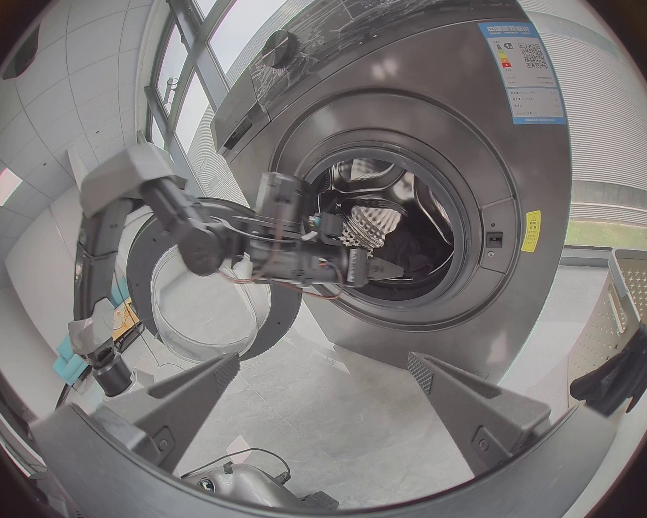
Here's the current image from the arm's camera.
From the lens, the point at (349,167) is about 55.5 centimeters away.
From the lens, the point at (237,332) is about 44.4 centimeters away.
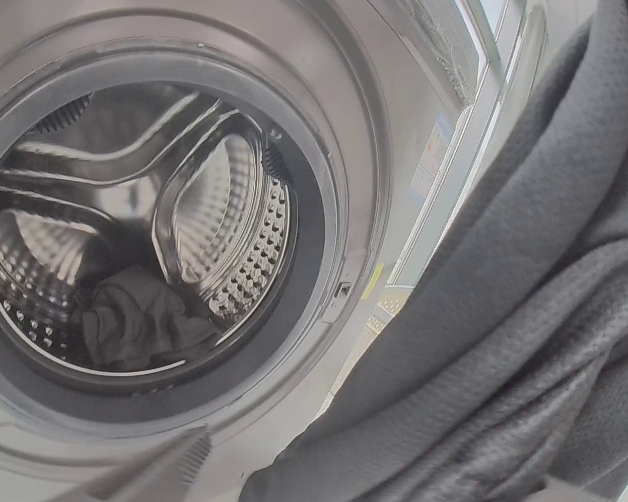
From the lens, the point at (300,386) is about 34.8 centimeters away.
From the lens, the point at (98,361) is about 22.0 centimeters away.
